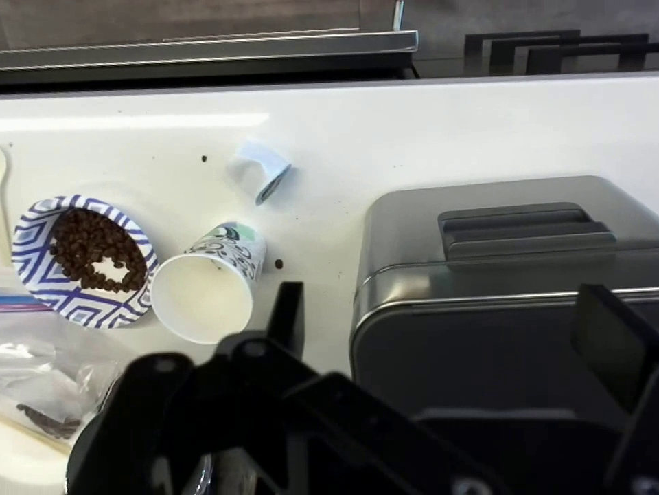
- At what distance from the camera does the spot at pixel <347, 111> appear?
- 45.9 centimetres.
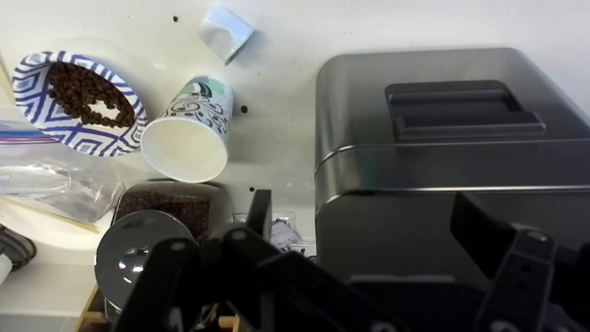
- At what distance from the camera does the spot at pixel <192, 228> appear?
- 44.8 centimetres.
